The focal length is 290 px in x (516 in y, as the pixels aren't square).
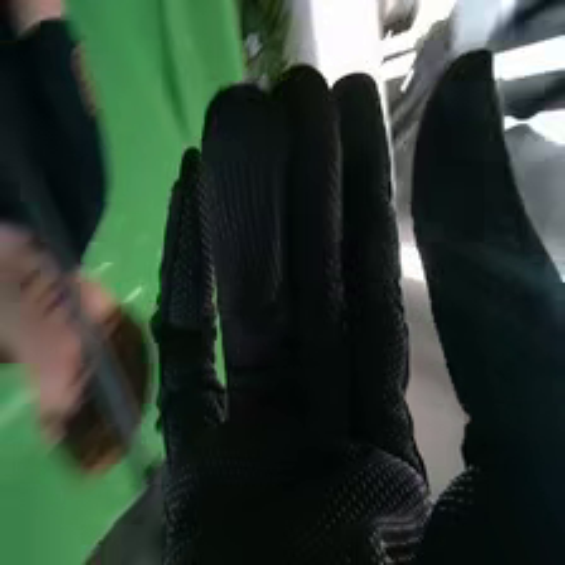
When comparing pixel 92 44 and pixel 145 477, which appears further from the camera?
pixel 145 477

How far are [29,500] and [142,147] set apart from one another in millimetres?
857

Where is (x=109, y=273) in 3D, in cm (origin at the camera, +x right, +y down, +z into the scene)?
(-70.2, -1.6, 113.2)

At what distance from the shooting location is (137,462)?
1.303 metres

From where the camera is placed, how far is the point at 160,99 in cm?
117.1

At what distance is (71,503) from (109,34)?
41.14 inches

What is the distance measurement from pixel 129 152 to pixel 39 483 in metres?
0.782

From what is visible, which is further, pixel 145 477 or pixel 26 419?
pixel 145 477

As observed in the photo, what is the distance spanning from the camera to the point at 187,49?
1.225 m

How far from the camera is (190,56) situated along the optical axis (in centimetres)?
123.3

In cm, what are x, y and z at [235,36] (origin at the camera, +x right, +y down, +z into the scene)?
(-22.9, -63.5, 131.3)

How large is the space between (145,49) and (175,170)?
11.17 inches

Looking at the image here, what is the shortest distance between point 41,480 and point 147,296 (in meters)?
0.531

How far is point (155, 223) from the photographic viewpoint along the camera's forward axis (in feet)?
4.017

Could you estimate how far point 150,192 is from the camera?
47.06 inches

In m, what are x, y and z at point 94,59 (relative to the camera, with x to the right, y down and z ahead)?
(-0.691, -0.451, 1.022)

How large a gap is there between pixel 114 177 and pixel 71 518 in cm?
79.5

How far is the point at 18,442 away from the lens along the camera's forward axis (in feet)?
3.342

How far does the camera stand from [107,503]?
122.9 centimetres

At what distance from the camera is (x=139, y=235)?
3.906ft
